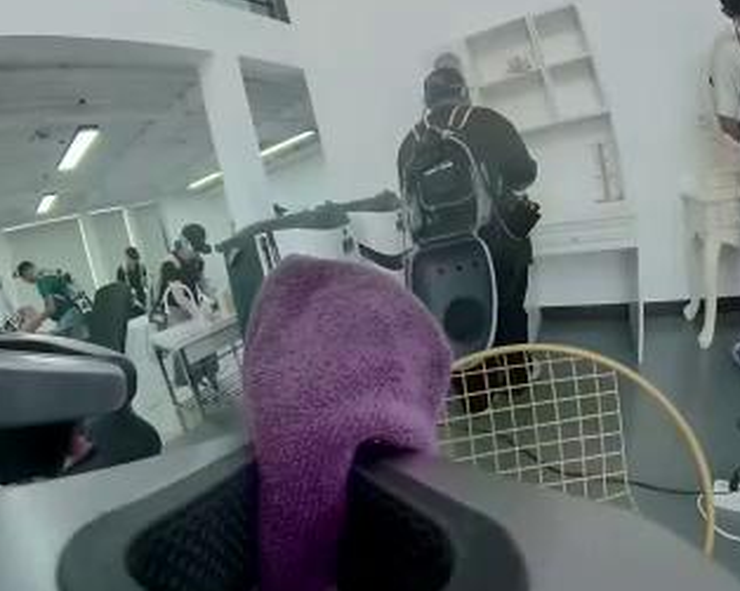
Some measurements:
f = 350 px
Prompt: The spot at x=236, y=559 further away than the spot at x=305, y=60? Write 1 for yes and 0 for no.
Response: 0

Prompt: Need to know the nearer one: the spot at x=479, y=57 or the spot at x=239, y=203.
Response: The spot at x=479, y=57, it seems.

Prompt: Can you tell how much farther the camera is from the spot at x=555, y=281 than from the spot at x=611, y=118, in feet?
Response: Depth difference is 2.0 ft.

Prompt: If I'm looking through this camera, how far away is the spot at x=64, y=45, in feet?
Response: Somewhere near 4.2 ft.

